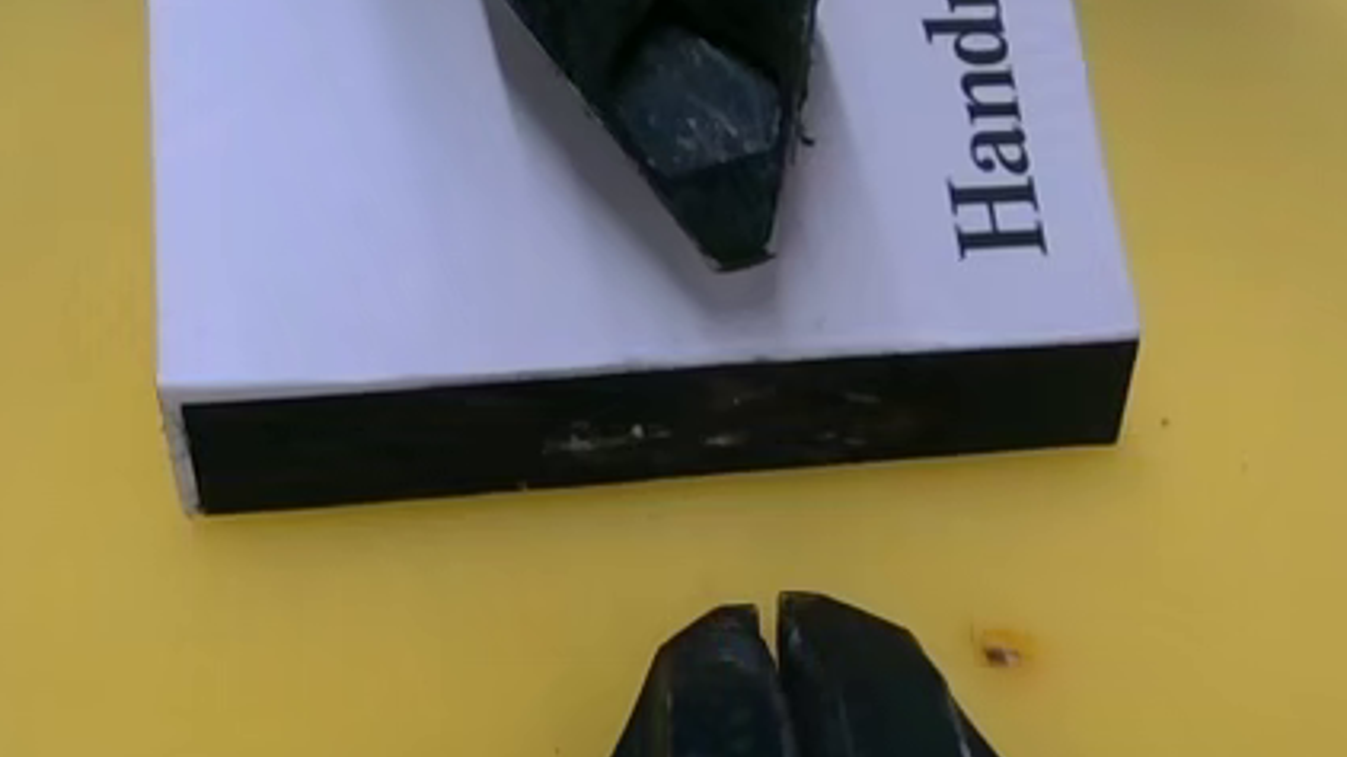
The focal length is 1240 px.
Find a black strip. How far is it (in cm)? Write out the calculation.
Pixel: (563, 432)
Endpoints: (192, 460), (1125, 390)
Span in pixels = √((1125 − 192)² + (460 − 390)²) = 936 px
Physical span ≈ 8.3 cm
Distance from the camera = focal length × physical span / span in pixels = 1240 × 8.3 / 936 = 11.0 cm
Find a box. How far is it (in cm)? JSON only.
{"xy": [429, 292], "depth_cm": 10.3}
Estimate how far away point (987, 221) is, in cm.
11.1
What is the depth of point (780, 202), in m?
0.109
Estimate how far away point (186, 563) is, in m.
0.104
